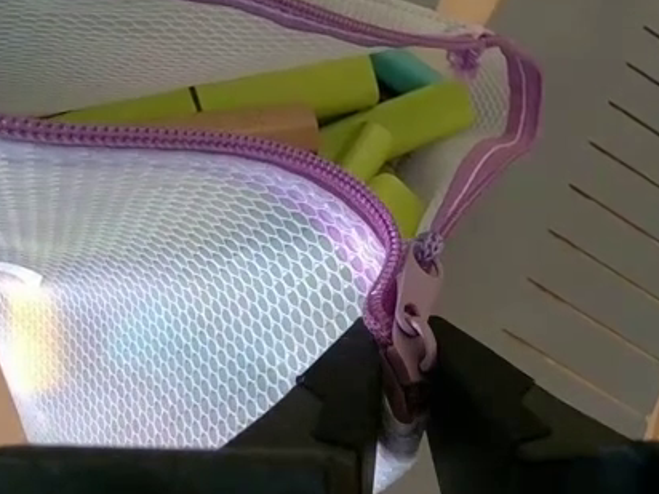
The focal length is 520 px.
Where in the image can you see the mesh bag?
(151, 294)

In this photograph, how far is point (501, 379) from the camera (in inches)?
2.91

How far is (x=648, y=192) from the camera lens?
30.8cm

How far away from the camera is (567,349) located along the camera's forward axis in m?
0.28

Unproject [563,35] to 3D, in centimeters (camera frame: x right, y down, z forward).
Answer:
(14.7, -13.2, 31.9)

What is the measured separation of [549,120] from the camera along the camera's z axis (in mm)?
305

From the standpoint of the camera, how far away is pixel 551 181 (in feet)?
0.98

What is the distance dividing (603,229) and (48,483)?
0.32 meters

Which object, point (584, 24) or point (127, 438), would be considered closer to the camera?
point (127, 438)

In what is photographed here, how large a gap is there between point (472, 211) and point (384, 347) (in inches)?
8.27

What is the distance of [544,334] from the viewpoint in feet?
0.92

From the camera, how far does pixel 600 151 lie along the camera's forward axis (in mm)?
307

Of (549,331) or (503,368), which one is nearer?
(503,368)

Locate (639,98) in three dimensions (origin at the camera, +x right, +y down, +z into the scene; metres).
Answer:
(0.196, -0.094, 0.320)

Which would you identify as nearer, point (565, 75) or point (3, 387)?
point (3, 387)

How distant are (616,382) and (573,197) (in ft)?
0.35

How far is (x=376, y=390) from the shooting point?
7.8 centimetres

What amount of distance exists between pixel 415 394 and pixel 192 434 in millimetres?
69
